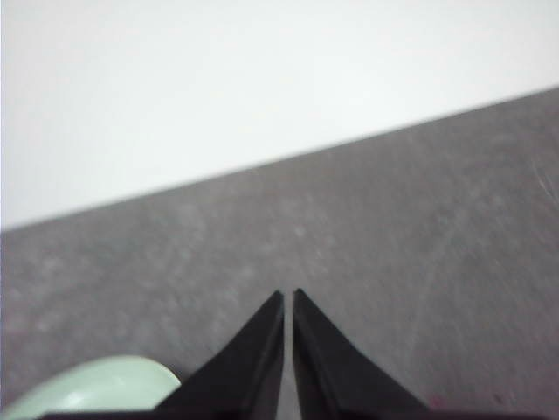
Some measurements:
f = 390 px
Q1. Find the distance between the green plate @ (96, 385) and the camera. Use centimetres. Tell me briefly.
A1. 34.0 cm from the camera.

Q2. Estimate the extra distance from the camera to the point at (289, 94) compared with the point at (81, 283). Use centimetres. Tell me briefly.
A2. Looks like 13.2 cm.

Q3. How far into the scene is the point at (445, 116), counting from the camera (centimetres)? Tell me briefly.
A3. Roughly 68.7 cm.

